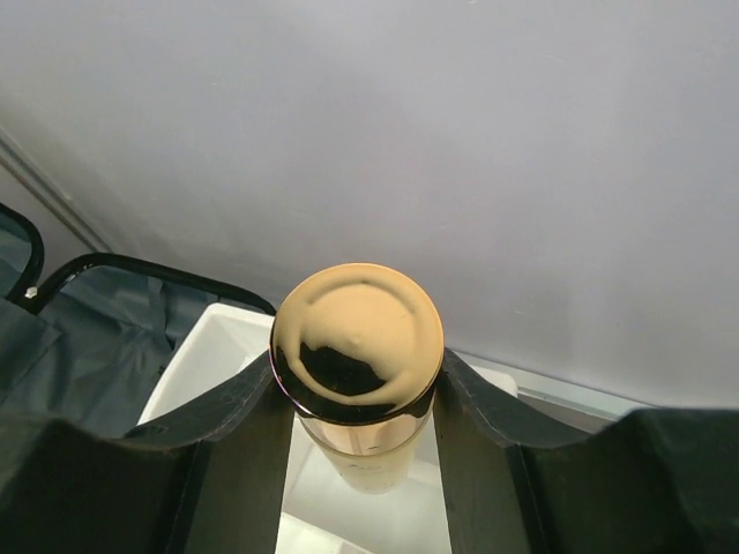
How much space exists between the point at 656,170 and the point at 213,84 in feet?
1.14

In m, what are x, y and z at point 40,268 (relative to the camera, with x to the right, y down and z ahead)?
(-0.465, -0.012, 0.630)

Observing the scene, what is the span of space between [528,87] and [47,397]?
2.307 feet

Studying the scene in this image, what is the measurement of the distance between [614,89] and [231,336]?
31.0cm

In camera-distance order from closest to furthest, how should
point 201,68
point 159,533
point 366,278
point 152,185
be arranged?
point 159,533 → point 366,278 → point 201,68 → point 152,185

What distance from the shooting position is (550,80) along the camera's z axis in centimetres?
26.3

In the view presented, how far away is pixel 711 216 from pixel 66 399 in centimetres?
76.0

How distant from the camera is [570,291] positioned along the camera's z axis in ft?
1.30

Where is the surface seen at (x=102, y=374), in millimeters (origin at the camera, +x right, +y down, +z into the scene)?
(-384, 139, 640)

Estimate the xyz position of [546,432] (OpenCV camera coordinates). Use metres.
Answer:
(0.029, 0.026, 0.074)

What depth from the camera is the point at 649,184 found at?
0.940 feet

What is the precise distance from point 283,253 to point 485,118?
336mm

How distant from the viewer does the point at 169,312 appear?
61.5 cm

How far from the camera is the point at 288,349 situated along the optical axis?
10.1cm

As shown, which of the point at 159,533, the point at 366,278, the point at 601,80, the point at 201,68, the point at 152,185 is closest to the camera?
the point at 159,533

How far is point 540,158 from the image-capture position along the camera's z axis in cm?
30.7

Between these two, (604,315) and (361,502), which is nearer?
(361,502)

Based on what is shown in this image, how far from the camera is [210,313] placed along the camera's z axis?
0.34 m

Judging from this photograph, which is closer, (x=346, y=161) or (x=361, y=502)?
(x=361, y=502)

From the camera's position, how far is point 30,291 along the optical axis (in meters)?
0.62

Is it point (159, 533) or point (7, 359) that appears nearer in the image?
point (159, 533)

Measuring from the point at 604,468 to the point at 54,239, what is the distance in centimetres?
91.7

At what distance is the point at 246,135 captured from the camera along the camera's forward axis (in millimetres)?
422
